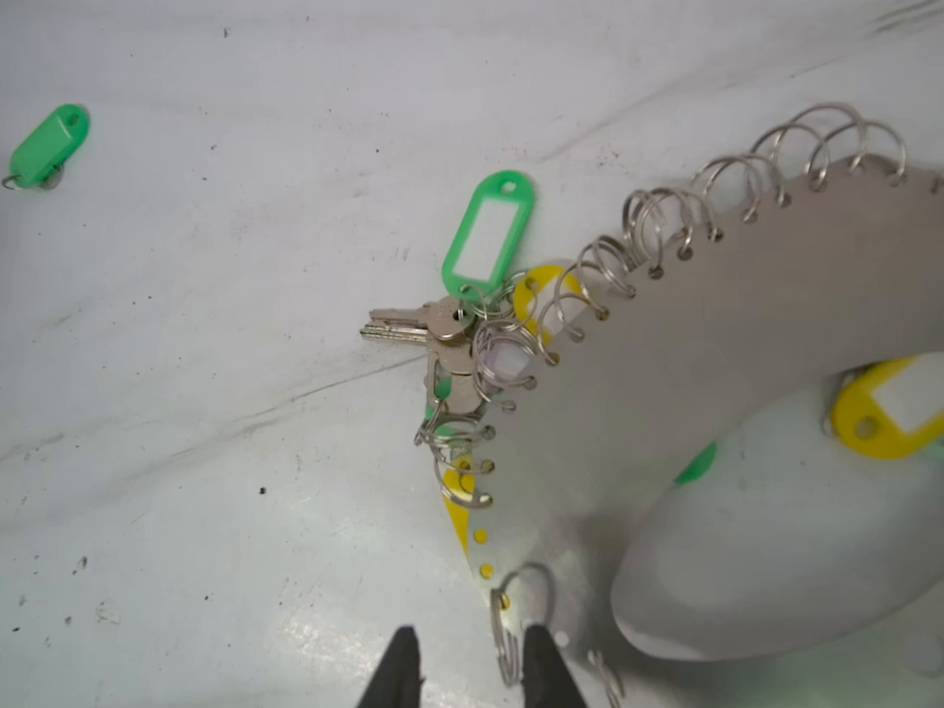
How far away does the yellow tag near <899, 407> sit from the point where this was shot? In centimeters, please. Maybe 12.6cm.
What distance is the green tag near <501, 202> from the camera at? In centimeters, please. The camera is 17.3cm from the green tag near <501, 202>.
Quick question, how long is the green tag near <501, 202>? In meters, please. Around 0.046m long.
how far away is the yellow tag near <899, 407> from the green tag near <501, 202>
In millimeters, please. Just about 130mm.
